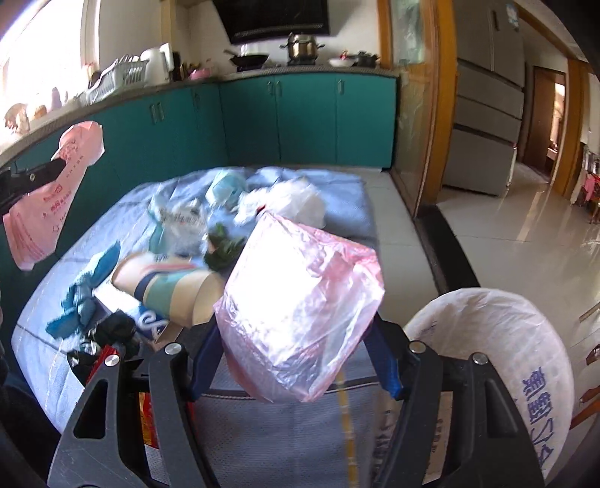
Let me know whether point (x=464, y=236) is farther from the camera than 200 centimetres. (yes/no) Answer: no
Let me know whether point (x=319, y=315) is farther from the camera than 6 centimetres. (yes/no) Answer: yes
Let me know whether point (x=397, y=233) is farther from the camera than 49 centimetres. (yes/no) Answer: yes
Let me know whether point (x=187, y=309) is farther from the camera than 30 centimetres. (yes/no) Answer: no
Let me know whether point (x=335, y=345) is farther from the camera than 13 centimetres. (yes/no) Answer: no
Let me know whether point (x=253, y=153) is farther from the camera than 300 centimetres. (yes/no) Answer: no
